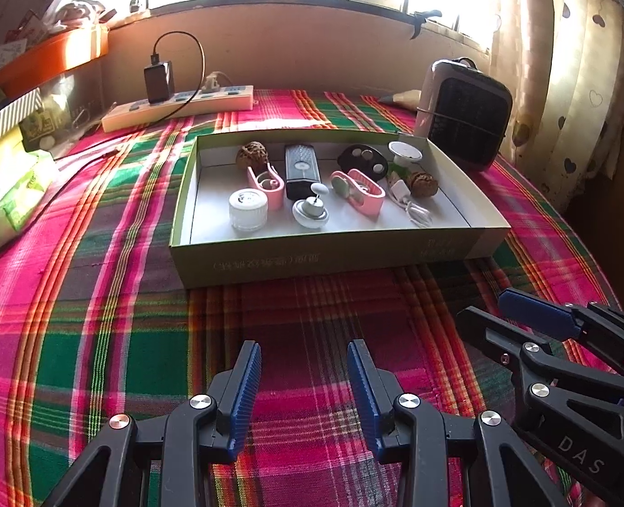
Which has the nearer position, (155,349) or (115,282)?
(155,349)

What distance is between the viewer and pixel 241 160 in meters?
0.227

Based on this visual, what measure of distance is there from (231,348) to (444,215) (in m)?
0.211

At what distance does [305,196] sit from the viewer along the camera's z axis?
0.213 metres

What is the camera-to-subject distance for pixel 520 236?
0.241 m

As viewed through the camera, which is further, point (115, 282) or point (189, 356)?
point (115, 282)

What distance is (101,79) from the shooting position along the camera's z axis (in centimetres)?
39.2

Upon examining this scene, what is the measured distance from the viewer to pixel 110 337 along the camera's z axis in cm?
12.7

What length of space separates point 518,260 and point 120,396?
322 mm

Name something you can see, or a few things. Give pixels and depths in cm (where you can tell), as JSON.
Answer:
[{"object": "ridged white cap", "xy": [248, 208], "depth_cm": 18.0}, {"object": "table", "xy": [76, 313], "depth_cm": 13.2}, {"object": "shallow green cardboard box", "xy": [326, 259], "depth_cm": 16.1}, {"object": "coiled white cable", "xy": [412, 204]}]

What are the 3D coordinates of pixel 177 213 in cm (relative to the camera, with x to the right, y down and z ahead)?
(-7.7, -2.5, 14.8)

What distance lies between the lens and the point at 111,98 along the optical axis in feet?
1.434

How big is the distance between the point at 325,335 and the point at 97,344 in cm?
13.6

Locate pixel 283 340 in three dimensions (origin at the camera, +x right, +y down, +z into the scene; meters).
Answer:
(-0.015, 0.046, 0.142)

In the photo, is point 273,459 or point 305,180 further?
point 305,180

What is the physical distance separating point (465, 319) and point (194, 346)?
0.464 feet

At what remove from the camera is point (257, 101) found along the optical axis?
1.349ft

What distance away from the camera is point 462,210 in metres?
0.240
